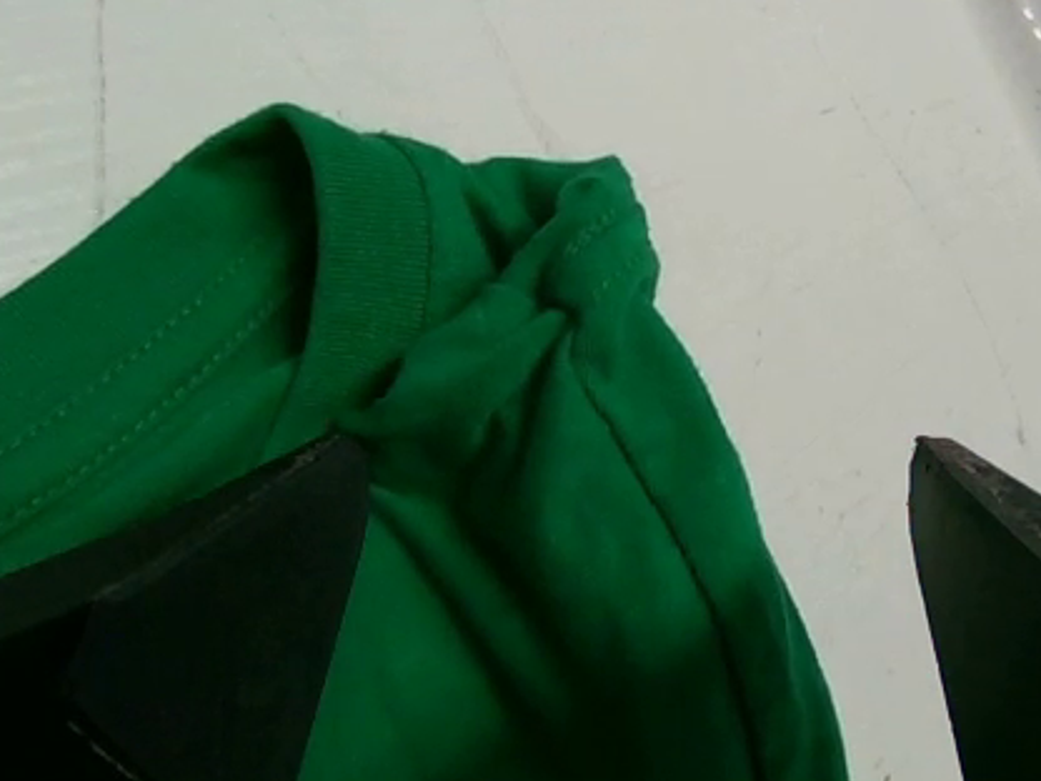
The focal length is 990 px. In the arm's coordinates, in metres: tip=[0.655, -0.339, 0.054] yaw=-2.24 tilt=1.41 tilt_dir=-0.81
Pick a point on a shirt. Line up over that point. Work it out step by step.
Shirt: pixel (489, 491)
Spot straight below the gripper: (505, 511)
Offset right in the image ≈ -0.015 m
Offset up in the image ≈ -0.005 m (as if seen from straight overhead; perspective puts the point's pixel above the landing spot)
Image right, in the arm's axes = (cos(yaw), sin(yaw)) = (cos(-2.24), sin(-2.24)) = (-0.620, -0.784)
Image up, in the arm's axes = (-sin(yaw), cos(yaw)) = (0.784, -0.620)
Move = offset right * image right + offset up * image up = -0.015 * (-0.620, -0.784) + (-0.005) * (0.784, -0.620) = (0.005, 0.015) m
New position = tip + move = (0.655, -0.339) + (0.005, 0.015) = (0.660, -0.324) m
Distance to move = sqrt(0.005^2 + 0.015^2) = 0.016 m
Lined up already (within 0.02 m)? 0.016 < 0.02, so yes
